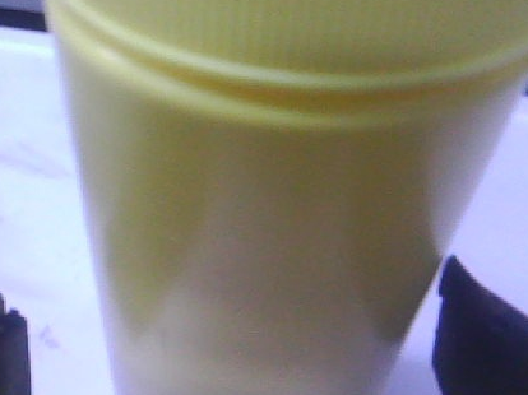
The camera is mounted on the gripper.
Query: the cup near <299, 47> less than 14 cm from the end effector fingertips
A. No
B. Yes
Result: B. Yes
